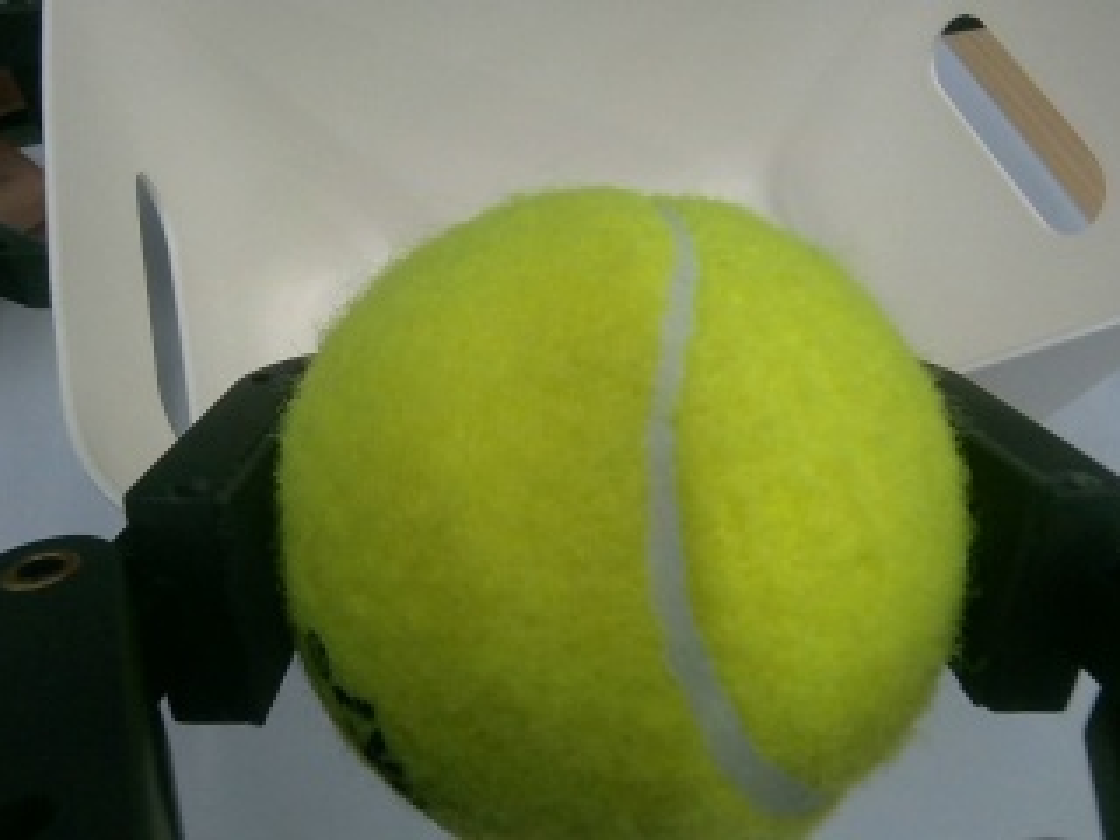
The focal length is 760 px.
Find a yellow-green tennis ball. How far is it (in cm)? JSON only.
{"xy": [624, 505], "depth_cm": 5.6}
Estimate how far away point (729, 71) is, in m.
0.298
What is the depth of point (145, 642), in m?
0.068
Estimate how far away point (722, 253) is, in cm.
6.5
